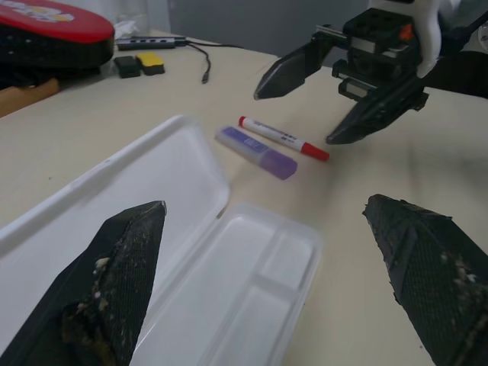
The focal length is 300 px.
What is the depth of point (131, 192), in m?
0.20
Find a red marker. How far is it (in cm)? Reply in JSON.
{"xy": [284, 137], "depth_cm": 36.7}
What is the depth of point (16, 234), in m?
0.14
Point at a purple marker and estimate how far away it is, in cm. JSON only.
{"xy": [255, 153], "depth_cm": 33.1}
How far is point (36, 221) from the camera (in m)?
0.15
